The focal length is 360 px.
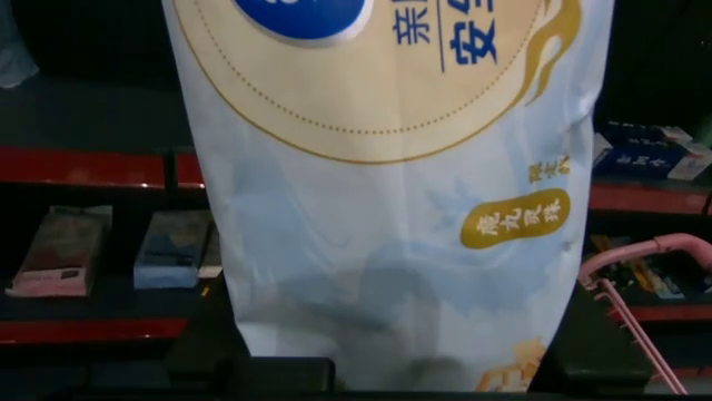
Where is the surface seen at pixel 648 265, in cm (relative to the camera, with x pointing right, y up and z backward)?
(85.5, -18.3, -105.0)

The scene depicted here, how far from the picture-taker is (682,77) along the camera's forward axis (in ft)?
2.841

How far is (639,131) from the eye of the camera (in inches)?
24.24

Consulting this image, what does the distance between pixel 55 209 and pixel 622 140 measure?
1.096m

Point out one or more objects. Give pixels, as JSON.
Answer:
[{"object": "held pack", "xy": [388, 191]}]

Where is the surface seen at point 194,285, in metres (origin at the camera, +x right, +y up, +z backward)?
(-0.330, -0.172, -0.750)

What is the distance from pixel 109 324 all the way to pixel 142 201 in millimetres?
270

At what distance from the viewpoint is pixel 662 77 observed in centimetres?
86.2

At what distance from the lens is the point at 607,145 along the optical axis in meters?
0.554

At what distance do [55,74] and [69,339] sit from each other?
1.622 feet

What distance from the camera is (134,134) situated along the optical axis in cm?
43.6

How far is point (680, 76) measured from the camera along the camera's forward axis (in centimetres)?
86.3

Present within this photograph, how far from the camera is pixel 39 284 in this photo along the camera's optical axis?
67.7cm

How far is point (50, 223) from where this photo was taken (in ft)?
2.459

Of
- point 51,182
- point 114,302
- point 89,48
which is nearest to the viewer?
point 51,182

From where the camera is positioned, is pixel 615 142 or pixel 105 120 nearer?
pixel 105 120

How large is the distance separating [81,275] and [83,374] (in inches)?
17.90

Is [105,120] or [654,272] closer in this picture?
[105,120]
